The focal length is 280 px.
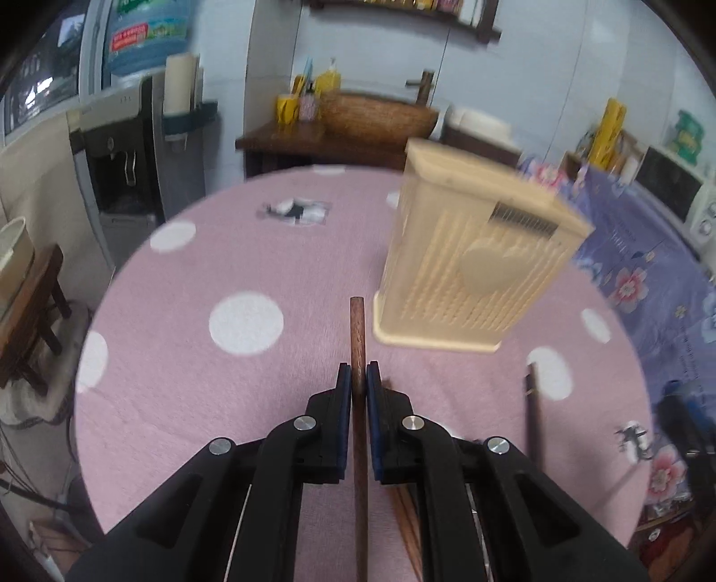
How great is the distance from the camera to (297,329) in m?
0.238

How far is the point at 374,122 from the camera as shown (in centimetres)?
63.0

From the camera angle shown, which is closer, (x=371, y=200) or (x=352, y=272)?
(x=352, y=272)

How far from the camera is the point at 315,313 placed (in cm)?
25.5

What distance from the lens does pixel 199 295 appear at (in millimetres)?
245

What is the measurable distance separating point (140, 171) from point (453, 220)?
80.0cm

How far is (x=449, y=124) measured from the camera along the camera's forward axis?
0.610m

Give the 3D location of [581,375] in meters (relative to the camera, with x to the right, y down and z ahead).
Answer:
(0.273, 0.092, 0.246)

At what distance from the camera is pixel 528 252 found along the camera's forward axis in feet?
0.531

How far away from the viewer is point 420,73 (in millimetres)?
790

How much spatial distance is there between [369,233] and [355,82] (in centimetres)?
92.4

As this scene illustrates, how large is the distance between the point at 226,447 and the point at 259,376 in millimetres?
145

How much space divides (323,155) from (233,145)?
0.325 m

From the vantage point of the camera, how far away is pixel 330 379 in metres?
0.210

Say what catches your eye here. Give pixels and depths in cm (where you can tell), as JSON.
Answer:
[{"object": "dark chopstick", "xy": [533, 412], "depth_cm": 20.4}, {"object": "cream utensil holder", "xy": [475, 260], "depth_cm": 17.1}, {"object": "brown wooden chopstick", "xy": [358, 331]}, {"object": "pink dotted tablecloth", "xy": [224, 251], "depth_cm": 29.5}]

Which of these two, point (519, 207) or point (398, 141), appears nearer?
point (519, 207)

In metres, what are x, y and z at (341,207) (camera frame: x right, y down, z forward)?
(-0.026, -0.141, 0.402)
